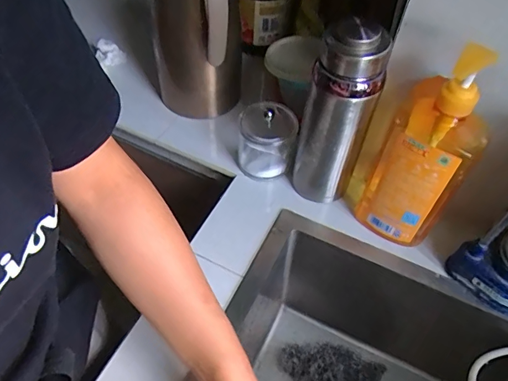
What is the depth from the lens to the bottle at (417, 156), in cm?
49.6
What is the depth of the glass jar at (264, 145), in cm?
60.4
